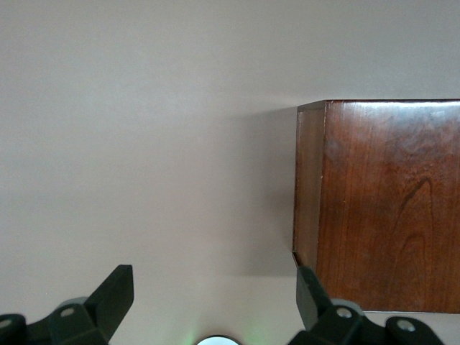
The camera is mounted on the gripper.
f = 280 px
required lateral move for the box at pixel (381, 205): right
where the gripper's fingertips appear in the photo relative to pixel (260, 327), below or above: above
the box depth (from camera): 42.3 cm
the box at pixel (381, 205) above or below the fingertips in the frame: above
